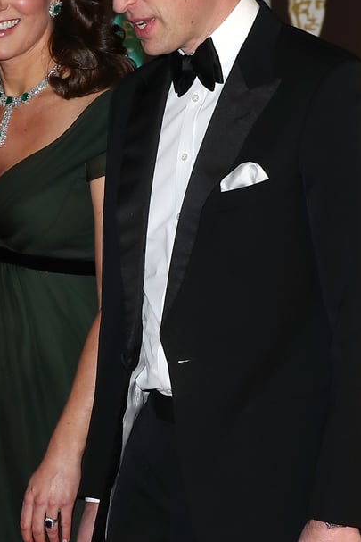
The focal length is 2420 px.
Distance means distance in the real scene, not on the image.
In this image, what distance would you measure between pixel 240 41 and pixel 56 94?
1.08 m

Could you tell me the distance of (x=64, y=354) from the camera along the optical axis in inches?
172

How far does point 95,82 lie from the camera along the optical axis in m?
4.32

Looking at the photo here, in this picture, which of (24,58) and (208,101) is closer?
(208,101)

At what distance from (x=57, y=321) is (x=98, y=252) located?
327mm

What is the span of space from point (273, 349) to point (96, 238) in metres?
1.00

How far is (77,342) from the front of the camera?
439 cm

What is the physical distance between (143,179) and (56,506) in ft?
2.44

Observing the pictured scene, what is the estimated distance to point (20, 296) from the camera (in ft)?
14.2

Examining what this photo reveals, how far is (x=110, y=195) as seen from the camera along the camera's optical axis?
3485mm

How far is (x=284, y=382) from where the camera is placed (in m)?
3.16

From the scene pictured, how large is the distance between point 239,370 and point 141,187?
1.16 feet

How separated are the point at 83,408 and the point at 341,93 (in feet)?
3.56

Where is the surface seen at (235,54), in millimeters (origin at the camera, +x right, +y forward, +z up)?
(75, 3299, 296)

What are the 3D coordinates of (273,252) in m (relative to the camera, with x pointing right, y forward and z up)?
(0.12, 3.10, 0.02)

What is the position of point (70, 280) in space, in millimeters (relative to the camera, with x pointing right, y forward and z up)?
(-198, 4352, -18)

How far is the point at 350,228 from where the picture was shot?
9.83 feet

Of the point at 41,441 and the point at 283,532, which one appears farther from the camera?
the point at 41,441

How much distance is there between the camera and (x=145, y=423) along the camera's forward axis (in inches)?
134

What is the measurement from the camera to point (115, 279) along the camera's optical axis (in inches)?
136

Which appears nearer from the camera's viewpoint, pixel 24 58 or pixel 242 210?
pixel 242 210
